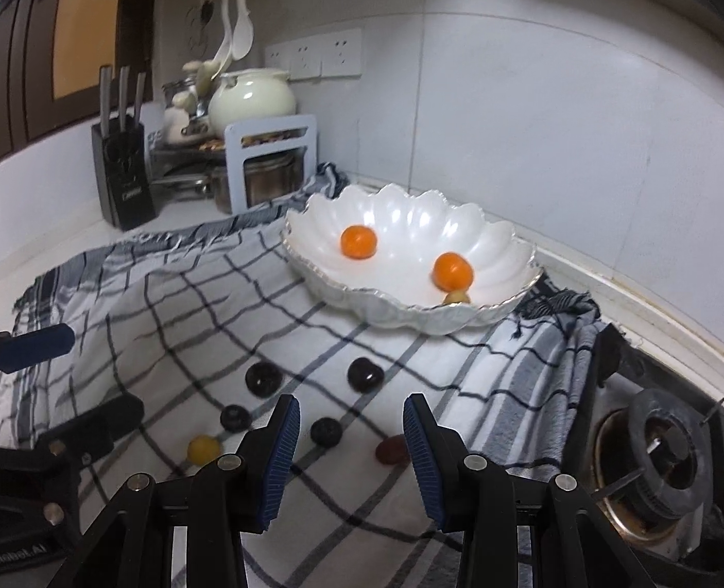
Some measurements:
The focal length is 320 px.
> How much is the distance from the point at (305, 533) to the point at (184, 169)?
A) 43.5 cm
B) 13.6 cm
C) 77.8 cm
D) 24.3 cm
C) 77.8 cm
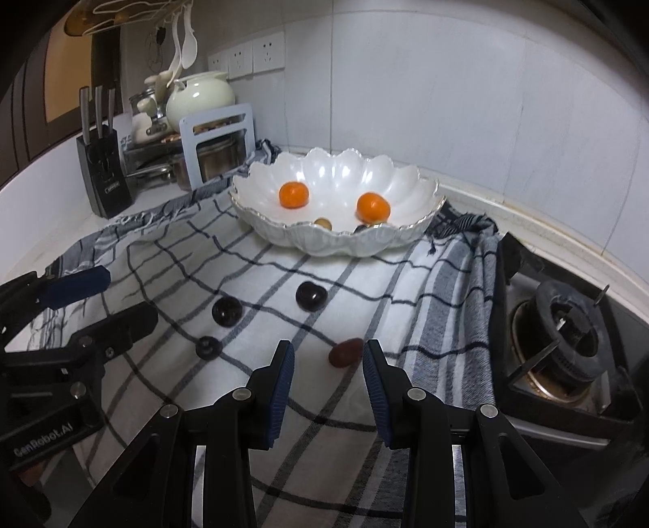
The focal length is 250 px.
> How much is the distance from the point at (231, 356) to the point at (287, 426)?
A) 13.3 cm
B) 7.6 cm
B) 7.6 cm
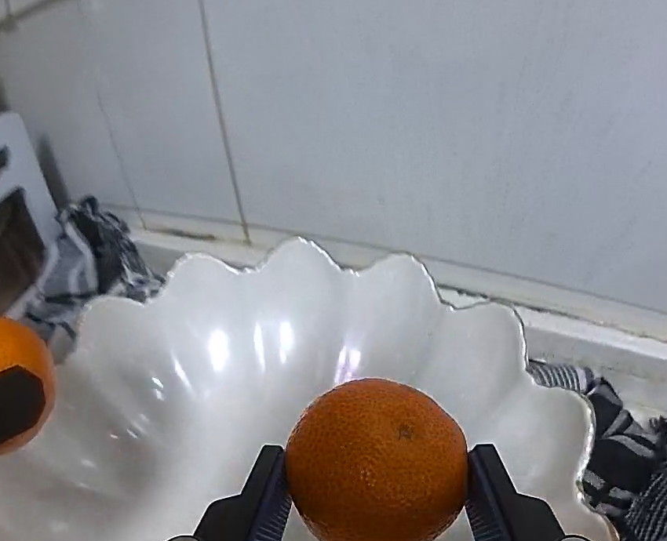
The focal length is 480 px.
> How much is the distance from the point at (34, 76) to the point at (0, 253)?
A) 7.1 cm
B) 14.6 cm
B) 14.6 cm
